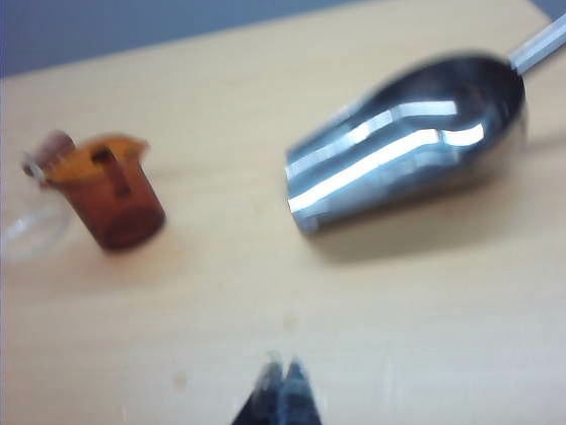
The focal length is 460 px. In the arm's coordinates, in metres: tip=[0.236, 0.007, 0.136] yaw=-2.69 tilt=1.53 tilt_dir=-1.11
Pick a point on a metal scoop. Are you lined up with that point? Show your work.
Metal scoop: pixel (406, 153)
Spot straight below the gripper: below the image
Error right in the image ≈ 0.043 m
Error up in the image ≈ 0.215 m
Image right, in the arm's axes = (cos(yaw), sin(yaw)) = (cos(-2.69), sin(-2.69)) = (-0.900, -0.436)
Image up, in the arm's axes = (-sin(yaw), cos(yaw)) = (0.436, -0.900)
Move = error right × image right + error up × image up = 0.043 × (-0.900, -0.436) + 0.215 × (0.436, -0.900) = (0.055, -0.212) m
Goal = tip + move = (0.236, 0.007) + (0.055, -0.212) = (0.291, -0.205) m
Distance to move = √(0.055² + (-0.212)²) = 0.219 m
Lined up (within 0.02 m)? 0.219 ≥ 0.02, so no
